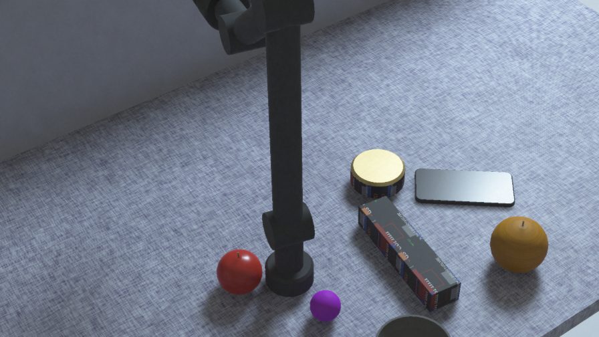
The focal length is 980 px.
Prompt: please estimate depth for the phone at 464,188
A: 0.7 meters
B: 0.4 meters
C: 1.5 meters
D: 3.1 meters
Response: C

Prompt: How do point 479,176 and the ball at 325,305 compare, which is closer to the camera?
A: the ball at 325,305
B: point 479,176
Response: A

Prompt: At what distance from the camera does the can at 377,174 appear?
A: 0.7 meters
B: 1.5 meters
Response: B

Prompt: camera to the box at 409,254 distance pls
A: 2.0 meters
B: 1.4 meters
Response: B

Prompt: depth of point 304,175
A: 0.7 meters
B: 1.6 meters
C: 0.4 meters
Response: B

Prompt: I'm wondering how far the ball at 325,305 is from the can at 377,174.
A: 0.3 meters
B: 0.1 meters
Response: A

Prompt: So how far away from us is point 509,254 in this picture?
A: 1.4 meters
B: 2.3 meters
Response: A

